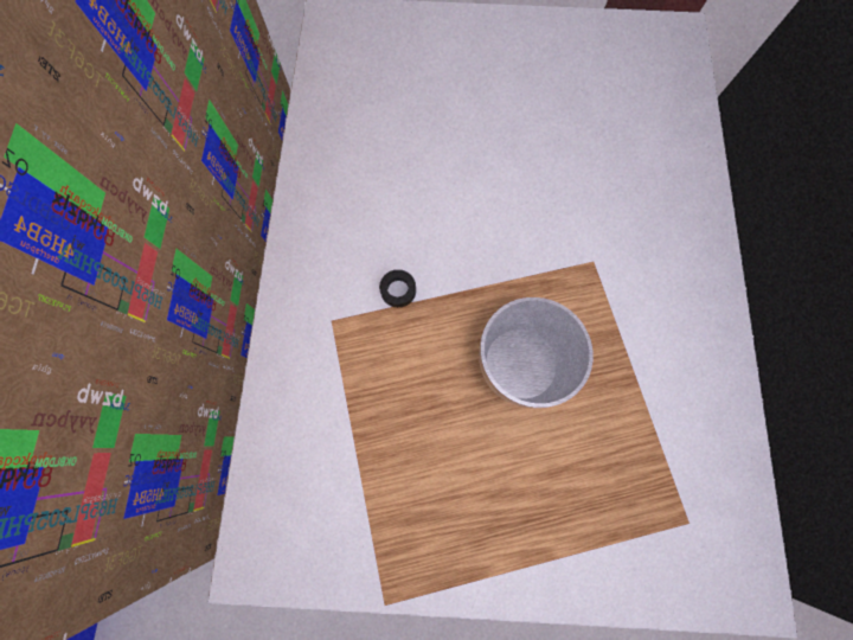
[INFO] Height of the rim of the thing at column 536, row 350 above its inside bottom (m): 0.094
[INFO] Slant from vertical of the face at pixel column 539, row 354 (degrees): 90
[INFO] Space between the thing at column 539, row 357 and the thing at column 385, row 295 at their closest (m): 0.124
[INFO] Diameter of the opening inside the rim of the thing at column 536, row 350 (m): 0.132
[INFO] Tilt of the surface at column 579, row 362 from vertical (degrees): 5
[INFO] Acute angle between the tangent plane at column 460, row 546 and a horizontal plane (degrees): 0
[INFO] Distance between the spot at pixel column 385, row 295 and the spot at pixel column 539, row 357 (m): 0.245
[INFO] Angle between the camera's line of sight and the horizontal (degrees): 74
